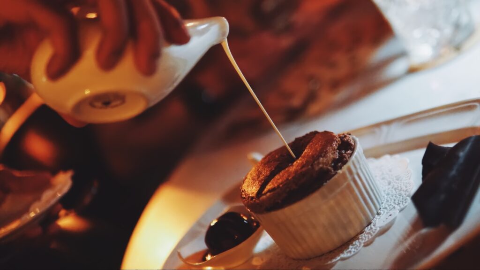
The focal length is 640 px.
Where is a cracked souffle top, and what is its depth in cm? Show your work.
Location: (295, 173)
Endpoints: (243, 201), (352, 138)
Apparent size = sqrt((352 - 243)**2 + (201 - 138)**2) = 126 px
True size ~ 8.6 cm
Distance = focal length * true size / apparent size = 640 * 8.6 / 126 = 43.7 cm
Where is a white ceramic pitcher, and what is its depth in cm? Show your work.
Location: (123, 79)
Endpoints: (41, 96), (226, 35)
Apparent size = sqrt((226 - 41)**2 + (96 - 35)**2) = 195 px
True size ~ 12.2 cm
Distance = focal length * true size / apparent size = 640 * 12.2 / 195 = 40.0 cm
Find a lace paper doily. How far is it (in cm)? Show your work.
Location: (384, 220)
Endpoints: (241, 266), (411, 180)
Apparent size = sqrt((411 - 241)**2 + (266 - 180)**2) = 191 px
True size ~ 13.4 cm
Distance = focal length * true size / apparent size = 640 * 13.4 / 191 = 44.9 cm
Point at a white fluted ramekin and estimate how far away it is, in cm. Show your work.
Location: (327, 212)
Endpoints: (278, 245), (374, 179)
Apparent size = sqrt((374 - 278)**2 + (245 - 179)**2) = 116 px
True size ~ 7.9 cm
Distance = focal length * true size / apparent size = 640 * 7.9 / 116 = 43.6 cm
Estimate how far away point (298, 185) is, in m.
0.42
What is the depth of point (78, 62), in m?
0.38
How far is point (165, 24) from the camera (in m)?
0.40
